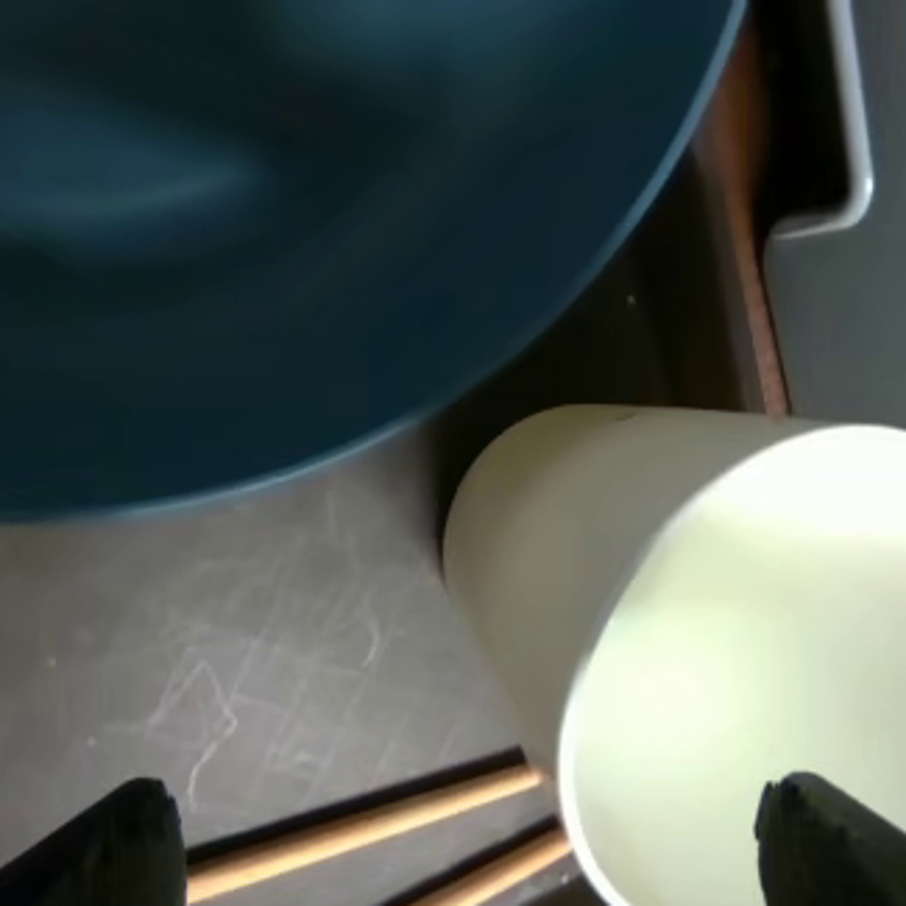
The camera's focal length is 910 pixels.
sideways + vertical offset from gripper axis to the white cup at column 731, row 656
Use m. right by 0.050 m; down by 0.028 m
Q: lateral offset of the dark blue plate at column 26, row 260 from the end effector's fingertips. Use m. left by 0.072 m
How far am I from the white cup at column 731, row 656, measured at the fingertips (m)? 0.089 m
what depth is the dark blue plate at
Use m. 0.149 m
